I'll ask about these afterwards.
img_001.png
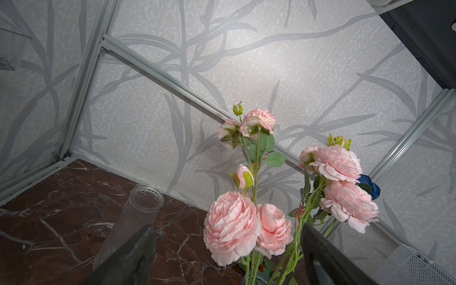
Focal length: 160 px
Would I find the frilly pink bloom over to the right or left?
right
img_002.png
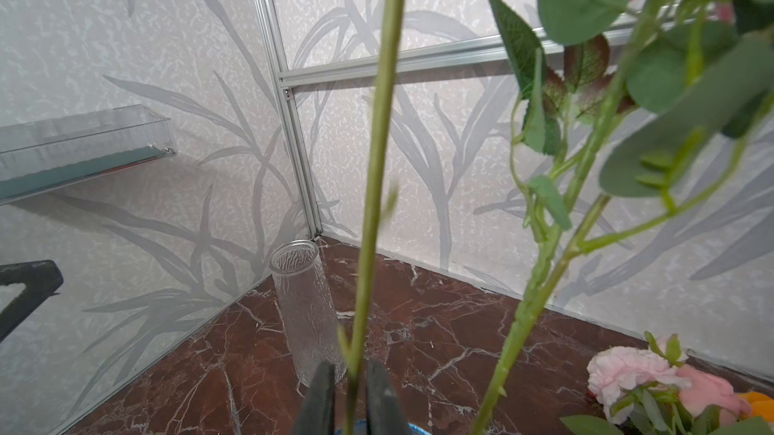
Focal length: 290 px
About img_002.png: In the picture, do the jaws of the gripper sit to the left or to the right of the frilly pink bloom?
left
